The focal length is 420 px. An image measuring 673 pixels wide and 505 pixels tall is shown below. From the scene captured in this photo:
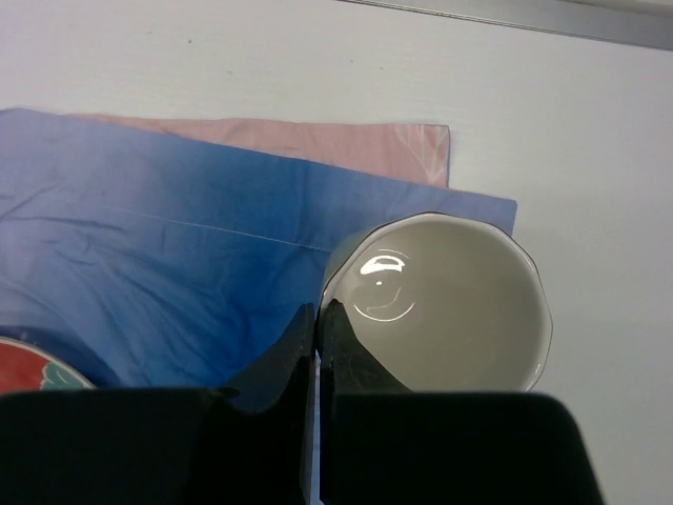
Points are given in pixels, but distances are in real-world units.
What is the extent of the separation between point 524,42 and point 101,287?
0.979ft

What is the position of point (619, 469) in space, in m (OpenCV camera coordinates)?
(0.184, 0.140, 0.269)

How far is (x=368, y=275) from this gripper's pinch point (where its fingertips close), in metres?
0.054

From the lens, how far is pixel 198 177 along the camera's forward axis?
246 millimetres

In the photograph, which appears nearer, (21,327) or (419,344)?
(419,344)

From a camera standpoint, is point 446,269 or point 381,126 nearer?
point 446,269

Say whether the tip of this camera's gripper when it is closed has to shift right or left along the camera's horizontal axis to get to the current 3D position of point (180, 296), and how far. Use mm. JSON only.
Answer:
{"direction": "left", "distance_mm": 90}

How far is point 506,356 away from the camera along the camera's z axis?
164mm

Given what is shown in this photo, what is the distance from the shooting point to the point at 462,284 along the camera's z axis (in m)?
0.177

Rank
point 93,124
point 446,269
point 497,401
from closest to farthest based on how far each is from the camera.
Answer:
point 497,401
point 446,269
point 93,124

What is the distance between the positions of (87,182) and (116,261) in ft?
0.162

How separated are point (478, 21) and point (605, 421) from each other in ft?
0.876

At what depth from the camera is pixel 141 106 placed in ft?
0.815

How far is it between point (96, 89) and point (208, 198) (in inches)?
3.75

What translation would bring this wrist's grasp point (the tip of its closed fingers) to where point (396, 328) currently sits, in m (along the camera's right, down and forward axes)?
(0.032, 0.015, 0.045)

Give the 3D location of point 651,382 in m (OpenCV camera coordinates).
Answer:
(0.203, 0.082, 0.267)

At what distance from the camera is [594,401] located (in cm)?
26.6

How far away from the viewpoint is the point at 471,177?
0.256 meters

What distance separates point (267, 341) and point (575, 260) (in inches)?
7.84

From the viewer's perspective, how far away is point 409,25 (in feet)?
0.828

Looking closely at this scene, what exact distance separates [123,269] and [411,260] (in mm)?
171

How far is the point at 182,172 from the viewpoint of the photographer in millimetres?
245

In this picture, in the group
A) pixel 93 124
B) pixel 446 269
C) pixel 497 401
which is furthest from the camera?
pixel 93 124

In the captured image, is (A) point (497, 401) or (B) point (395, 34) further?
(B) point (395, 34)

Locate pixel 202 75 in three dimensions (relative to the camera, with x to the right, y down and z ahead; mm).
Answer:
(-82, -109, 249)

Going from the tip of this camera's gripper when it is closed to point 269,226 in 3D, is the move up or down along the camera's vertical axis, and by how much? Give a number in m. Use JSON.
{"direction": "up", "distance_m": 0.036}

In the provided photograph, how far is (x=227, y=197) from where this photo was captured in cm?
24.7
